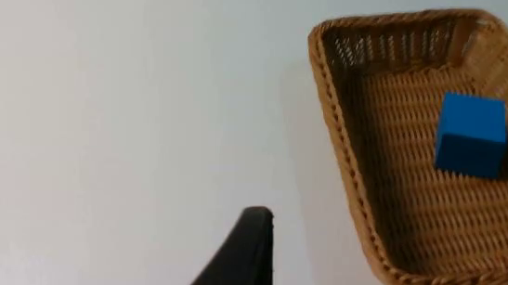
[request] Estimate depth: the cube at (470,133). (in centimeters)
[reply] Roughly 46.0 centimeters.
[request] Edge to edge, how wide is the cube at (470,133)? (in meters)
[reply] Roughly 0.053 meters.
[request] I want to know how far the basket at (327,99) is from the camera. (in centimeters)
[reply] Roughly 48.9 centimeters.
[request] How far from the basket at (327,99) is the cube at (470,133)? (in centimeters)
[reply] Roughly 12.0 centimeters.
